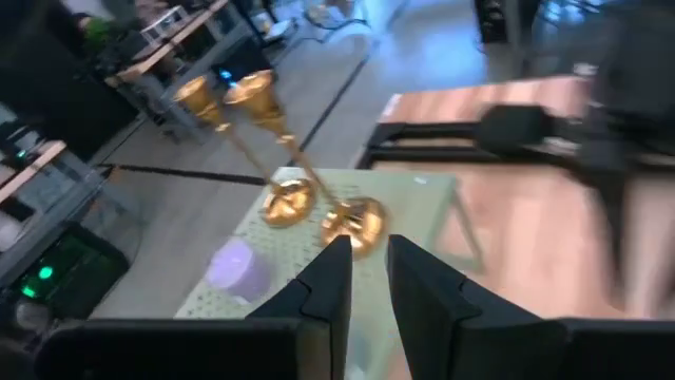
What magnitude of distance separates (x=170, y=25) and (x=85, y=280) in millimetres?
2571

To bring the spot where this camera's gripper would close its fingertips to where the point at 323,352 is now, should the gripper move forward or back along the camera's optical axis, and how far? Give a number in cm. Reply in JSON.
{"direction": "back", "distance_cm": 6.1}

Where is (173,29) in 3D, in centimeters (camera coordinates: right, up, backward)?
(-171.4, 169.7, -348.8)

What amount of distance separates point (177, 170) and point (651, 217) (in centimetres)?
372.4

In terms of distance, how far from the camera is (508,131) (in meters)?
0.200

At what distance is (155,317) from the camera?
81.56 inches

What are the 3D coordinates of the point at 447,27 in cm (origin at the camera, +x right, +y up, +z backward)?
(92.2, 141.4, -289.5)

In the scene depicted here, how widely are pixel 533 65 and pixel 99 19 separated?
4.051 metres

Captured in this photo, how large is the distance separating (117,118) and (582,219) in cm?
489.5

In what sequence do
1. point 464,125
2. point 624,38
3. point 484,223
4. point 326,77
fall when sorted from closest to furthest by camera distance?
1. point 624,38
2. point 484,223
3. point 464,125
4. point 326,77

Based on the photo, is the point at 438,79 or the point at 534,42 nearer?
the point at 534,42

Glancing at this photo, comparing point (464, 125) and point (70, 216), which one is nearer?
point (464, 125)

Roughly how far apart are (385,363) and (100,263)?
2.878m

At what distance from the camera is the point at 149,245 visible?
2.714 metres

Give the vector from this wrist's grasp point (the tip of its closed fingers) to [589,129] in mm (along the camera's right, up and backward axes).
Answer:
(122, 53, -69)

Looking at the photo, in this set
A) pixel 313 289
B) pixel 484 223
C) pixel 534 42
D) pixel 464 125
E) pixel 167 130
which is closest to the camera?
pixel 313 289

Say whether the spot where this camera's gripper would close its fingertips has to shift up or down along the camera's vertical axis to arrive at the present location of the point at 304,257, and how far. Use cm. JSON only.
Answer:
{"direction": "down", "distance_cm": 4.2}

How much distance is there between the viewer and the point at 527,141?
193 millimetres

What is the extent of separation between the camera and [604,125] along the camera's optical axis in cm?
17.2

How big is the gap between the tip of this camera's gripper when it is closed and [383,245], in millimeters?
185

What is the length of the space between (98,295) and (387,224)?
2.885 meters

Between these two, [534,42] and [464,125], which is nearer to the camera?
[464,125]

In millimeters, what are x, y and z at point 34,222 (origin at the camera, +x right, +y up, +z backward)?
(-2280, -212, -2520)

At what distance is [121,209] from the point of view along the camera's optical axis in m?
3.207

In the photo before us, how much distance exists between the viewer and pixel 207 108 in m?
0.293

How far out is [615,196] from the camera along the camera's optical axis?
180mm

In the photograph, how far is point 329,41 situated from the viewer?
157.87 inches
